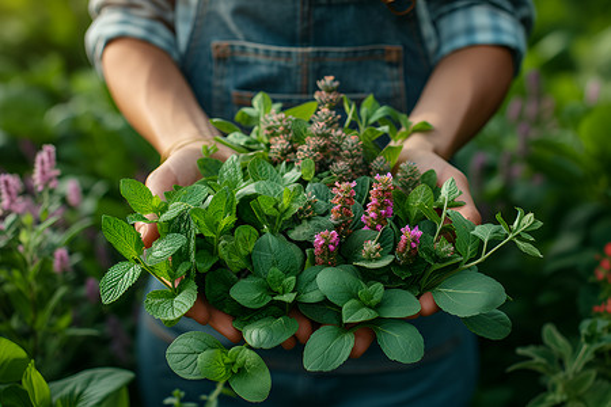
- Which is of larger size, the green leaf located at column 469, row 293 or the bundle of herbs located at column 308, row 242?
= bundle of herbs
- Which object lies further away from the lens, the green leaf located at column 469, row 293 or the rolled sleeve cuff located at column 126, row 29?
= rolled sleeve cuff
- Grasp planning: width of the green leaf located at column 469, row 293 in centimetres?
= 3.9
